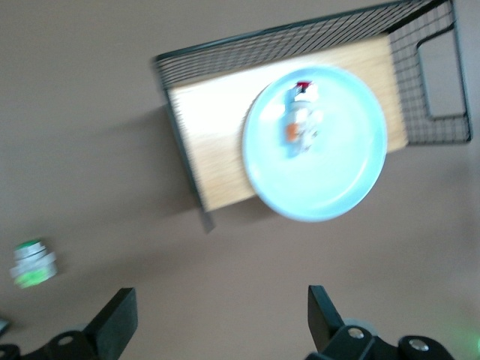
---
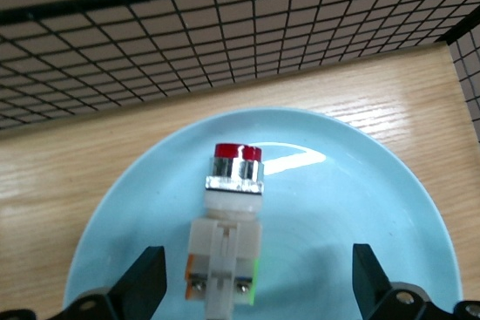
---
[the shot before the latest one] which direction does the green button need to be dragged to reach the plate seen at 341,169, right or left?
right

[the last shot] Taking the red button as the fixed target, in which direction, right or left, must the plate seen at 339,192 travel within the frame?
left

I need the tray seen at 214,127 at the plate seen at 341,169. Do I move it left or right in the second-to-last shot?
right

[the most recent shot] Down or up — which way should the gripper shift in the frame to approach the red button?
up

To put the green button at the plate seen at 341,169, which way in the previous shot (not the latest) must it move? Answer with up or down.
up

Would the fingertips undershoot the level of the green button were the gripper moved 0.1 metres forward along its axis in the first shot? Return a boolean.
true

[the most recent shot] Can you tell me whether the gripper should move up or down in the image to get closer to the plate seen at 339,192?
up

